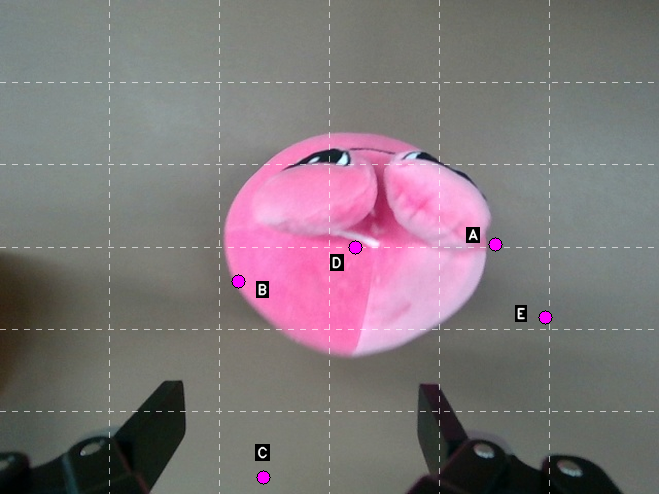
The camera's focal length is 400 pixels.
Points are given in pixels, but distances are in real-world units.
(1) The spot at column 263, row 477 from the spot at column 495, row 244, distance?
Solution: Straight line: 31.9 cm.
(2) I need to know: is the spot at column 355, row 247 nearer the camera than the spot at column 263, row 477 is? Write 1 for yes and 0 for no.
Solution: 1
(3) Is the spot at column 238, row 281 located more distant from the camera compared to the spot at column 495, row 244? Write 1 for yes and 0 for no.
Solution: 0
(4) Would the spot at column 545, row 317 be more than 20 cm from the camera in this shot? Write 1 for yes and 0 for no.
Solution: 1
